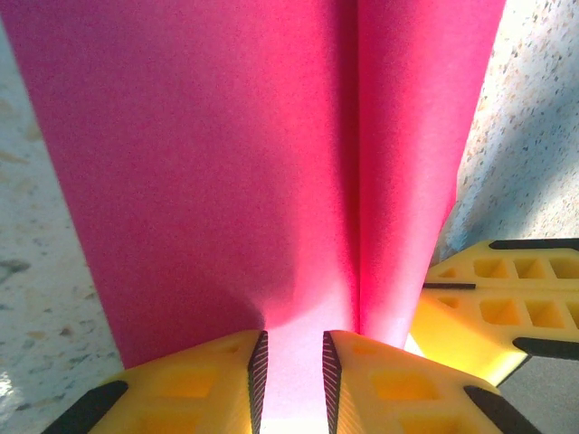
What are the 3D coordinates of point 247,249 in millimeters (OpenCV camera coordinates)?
(-9, 7, 74)

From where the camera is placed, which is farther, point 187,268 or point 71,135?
point 187,268

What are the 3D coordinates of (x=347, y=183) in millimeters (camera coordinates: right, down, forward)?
(14, -8, 83)

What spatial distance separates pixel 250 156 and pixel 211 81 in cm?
1.5

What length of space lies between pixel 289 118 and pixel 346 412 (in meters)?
0.055

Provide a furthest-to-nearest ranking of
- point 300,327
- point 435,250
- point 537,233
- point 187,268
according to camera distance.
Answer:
1. point 537,233
2. point 435,250
3. point 300,327
4. point 187,268

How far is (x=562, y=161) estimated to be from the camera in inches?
6.97

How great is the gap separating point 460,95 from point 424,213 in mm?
27

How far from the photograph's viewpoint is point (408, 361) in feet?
0.230

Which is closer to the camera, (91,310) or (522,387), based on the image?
(91,310)

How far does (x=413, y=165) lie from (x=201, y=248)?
1.81 inches

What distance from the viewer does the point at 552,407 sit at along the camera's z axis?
0.104 metres

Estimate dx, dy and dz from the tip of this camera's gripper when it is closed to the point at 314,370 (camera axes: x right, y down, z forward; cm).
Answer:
(0.7, 1.7, 2.4)

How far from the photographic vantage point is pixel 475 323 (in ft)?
0.353

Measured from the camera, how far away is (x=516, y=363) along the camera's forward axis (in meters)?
0.099

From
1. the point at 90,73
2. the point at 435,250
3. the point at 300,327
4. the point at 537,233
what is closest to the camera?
the point at 90,73

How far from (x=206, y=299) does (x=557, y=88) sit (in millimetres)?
148

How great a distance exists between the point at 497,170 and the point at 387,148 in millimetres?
86

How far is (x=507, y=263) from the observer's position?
0.124 m

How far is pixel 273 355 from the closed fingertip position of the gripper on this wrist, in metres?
0.010

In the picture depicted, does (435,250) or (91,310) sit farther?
(435,250)

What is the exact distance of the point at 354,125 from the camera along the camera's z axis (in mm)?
76

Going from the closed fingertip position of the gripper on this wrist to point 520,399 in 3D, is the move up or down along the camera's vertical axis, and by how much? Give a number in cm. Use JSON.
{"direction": "down", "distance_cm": 2.2}

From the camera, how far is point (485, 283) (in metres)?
0.119

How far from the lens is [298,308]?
0.315 ft

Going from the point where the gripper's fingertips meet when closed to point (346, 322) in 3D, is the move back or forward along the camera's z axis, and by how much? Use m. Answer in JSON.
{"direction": "forward", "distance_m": 0.023}

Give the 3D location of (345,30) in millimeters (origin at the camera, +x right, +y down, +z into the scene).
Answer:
(10, -34, 64)
